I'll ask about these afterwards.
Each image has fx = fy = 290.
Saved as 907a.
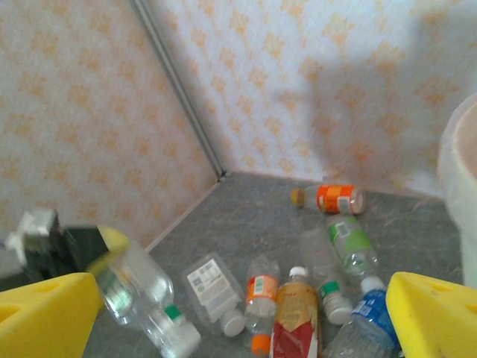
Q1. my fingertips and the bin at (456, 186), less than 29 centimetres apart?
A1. yes

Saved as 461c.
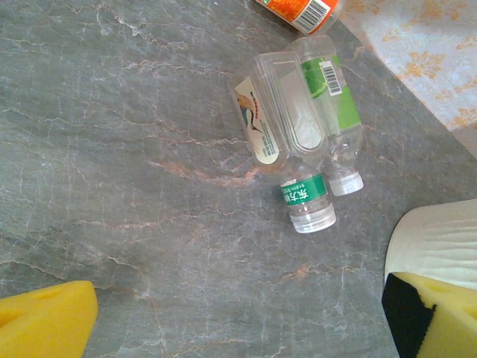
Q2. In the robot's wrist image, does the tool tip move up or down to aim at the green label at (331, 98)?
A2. up

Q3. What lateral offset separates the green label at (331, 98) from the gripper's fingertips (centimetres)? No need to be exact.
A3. right: 9 centimetres

